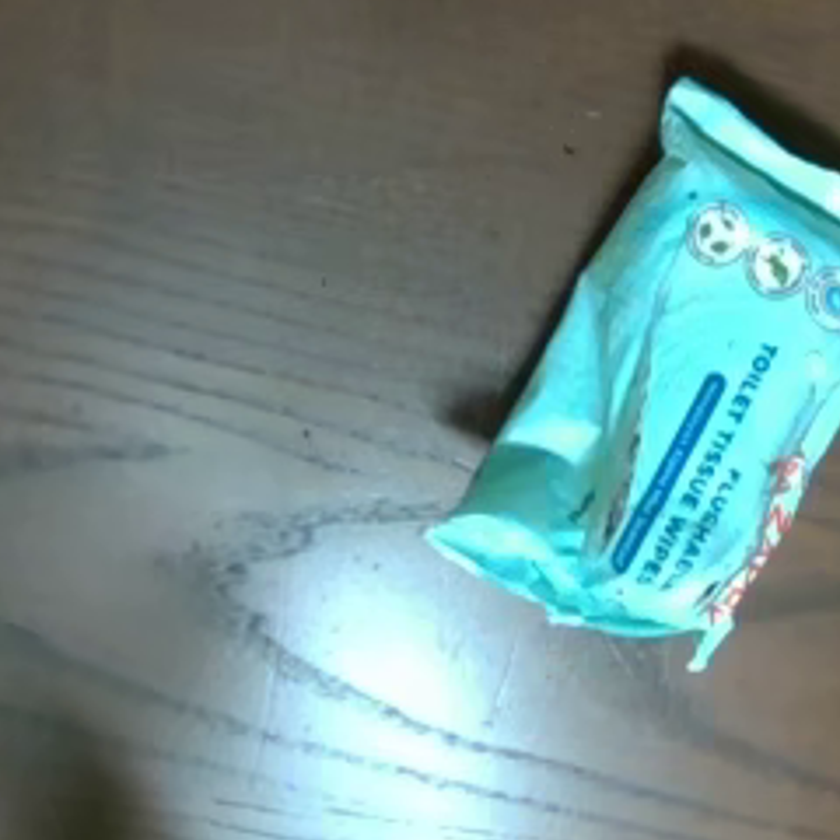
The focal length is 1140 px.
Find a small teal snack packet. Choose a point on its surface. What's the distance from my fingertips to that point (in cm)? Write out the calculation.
Where the fingertips would meet: at (488, 762), depth ≈ 9.5 cm
Small teal snack packet: at (757, 288), depth ≈ 24.5 cm
Ahead = object depth − fingertip depth = 24.5 − 9.5 = 15.0 cm
Right of the fingertips ≈ 5.6 cm
Down from the fingertips ≈ -4.9 cm
Total distance = √(ahead² + right² + down²) = √(15.0² + 5.6² + (-4.9)²) = 16.7 cm
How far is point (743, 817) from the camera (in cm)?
32.0
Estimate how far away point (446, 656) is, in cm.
30.1
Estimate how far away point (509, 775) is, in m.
0.31
